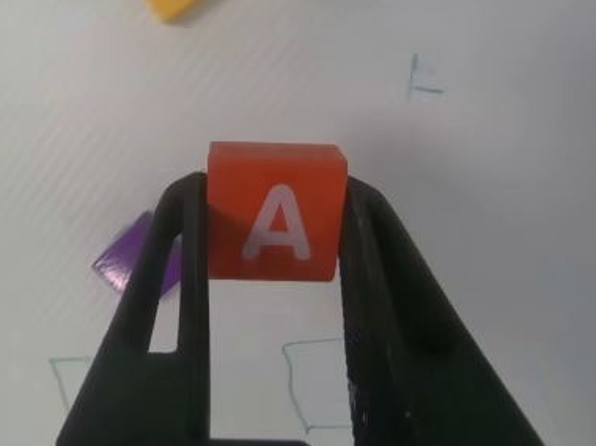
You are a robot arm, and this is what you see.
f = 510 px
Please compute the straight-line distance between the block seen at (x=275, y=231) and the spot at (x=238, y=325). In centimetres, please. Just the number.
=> 12.5
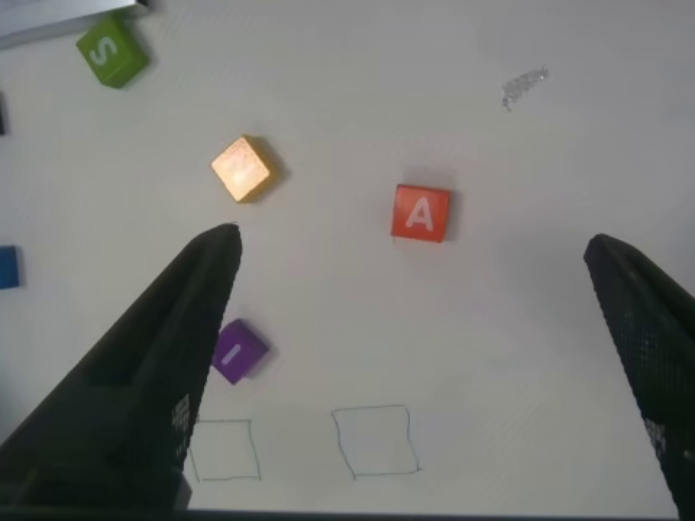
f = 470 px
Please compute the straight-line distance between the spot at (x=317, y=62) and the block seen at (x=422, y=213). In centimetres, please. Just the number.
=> 11.1
